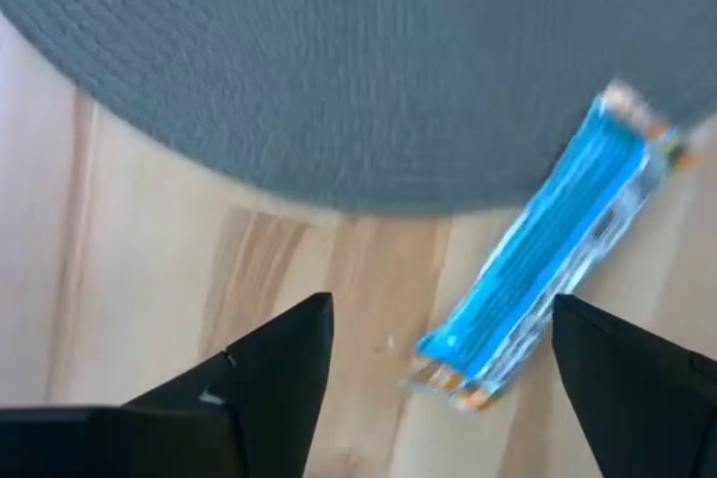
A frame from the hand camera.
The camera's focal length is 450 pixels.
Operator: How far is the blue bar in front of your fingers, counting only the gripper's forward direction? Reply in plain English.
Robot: 6.0 cm ahead.
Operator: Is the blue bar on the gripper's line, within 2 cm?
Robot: No
